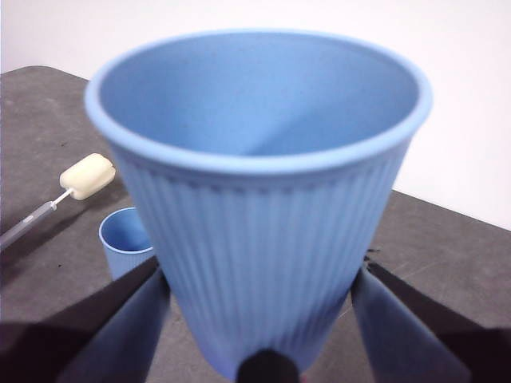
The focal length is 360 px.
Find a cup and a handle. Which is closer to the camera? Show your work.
Cup: pixel (259, 141), depth ~ 12.4 cm
Handle: pixel (45, 209), depth ~ 57.6 cm
Compare the depths: 12.4 < 57.6
Closer: cup
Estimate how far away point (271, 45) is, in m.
0.109
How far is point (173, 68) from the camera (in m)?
0.103
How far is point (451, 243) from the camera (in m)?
0.746
